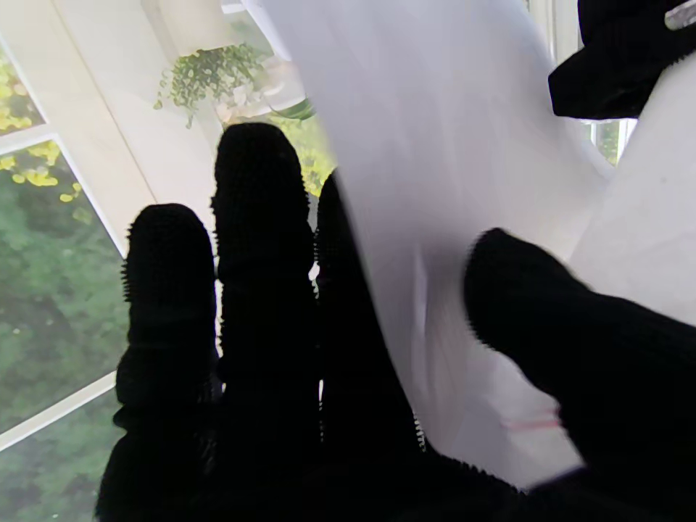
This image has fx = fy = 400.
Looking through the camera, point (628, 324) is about 6.2 centimeters away.
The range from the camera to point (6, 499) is 32.7 centimeters.
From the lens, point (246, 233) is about 8.1 centimeters away.
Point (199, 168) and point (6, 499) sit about 33.6 centimeters from each other.
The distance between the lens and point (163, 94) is 35.7 centimeters.
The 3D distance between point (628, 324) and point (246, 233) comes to 6.9 centimeters.
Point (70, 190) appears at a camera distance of 32.4 centimeters.
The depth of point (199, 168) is 38.3 centimeters.
